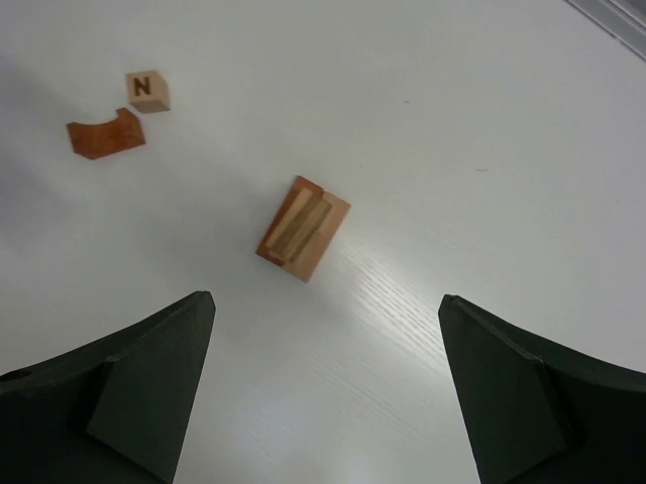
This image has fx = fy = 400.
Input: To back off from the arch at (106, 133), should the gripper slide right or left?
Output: Right
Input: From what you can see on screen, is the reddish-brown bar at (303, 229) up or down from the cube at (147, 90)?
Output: Down
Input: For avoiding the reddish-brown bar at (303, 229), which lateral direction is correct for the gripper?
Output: Right
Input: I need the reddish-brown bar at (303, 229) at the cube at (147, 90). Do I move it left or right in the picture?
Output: Left
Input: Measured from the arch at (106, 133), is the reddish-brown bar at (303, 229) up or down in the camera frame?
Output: Down
